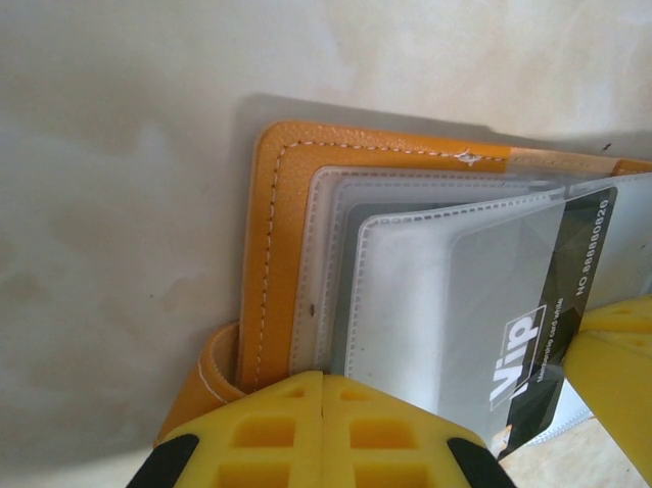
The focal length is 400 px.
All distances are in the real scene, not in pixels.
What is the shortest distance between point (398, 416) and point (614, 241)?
0.090 meters

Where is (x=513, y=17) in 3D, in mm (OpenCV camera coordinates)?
(39, -48, 85)

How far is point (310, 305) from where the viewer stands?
82 mm

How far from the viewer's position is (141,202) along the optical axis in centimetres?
6.7

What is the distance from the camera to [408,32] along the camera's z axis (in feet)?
0.249

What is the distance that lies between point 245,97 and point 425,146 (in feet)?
0.119

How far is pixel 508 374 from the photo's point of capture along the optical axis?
0.114 m

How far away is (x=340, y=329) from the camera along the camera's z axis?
0.085 m

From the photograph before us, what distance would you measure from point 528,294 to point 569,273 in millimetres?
16

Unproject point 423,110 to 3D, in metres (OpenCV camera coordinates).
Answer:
(0.020, -0.028, 0.084)

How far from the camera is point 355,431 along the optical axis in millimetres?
69

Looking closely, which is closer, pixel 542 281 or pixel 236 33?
pixel 236 33

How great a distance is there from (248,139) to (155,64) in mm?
18

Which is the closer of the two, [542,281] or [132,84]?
[132,84]

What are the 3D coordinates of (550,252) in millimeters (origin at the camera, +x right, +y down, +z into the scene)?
(58, 2, 103)

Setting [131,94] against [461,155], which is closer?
[131,94]

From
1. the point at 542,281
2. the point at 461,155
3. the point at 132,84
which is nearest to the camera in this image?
the point at 132,84

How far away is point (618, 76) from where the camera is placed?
0.105 metres

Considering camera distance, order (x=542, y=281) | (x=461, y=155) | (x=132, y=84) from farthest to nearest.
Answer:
(x=542, y=281), (x=461, y=155), (x=132, y=84)

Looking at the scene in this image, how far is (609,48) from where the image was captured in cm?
10.0

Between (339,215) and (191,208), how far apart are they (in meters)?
0.027

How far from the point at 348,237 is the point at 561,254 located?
0.063 metres

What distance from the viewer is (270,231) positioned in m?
0.074
